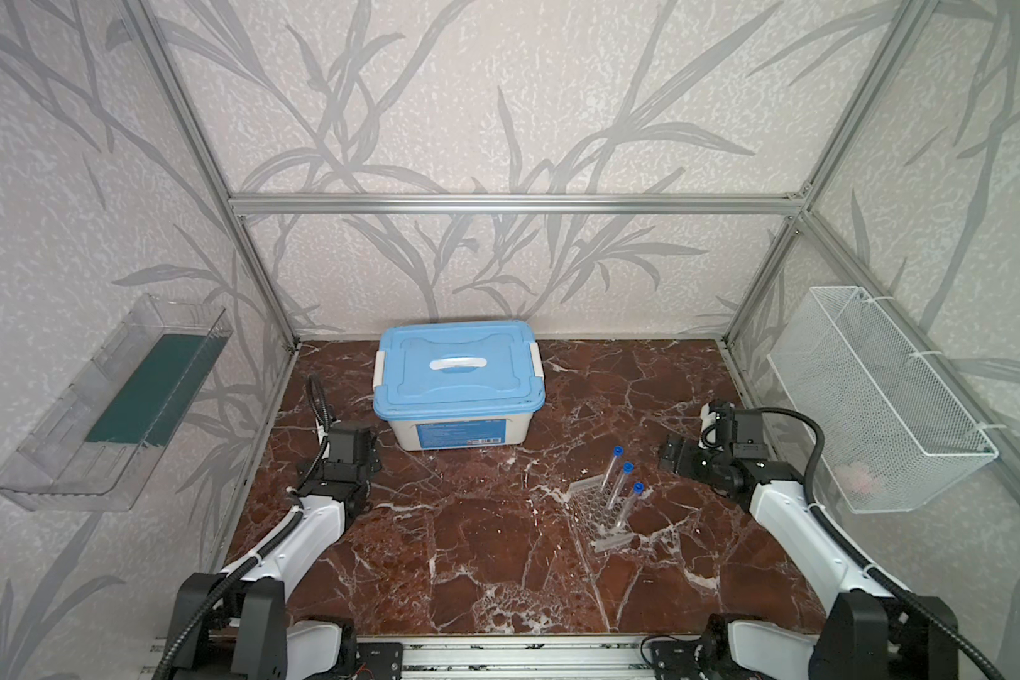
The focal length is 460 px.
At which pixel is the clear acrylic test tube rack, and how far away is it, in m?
(609, 528), 0.901 m
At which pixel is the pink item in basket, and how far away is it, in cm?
(856, 476), 74.4 cm
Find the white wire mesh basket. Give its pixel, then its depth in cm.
(886, 411), 64.7 cm
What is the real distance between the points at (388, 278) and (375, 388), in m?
0.344
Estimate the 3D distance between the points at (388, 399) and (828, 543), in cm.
69.7
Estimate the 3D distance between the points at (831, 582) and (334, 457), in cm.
62.3
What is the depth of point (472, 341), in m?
0.989
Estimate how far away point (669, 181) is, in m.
0.957
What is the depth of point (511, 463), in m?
1.000
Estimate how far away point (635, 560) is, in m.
0.867
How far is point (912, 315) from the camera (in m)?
0.755
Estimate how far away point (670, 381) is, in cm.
115.6
